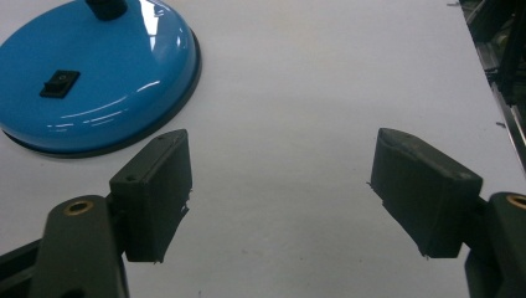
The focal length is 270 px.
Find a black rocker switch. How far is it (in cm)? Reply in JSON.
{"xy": [60, 85], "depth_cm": 15.7}
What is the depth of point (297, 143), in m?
0.162
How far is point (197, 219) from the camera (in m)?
0.140
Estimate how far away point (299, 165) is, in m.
0.154
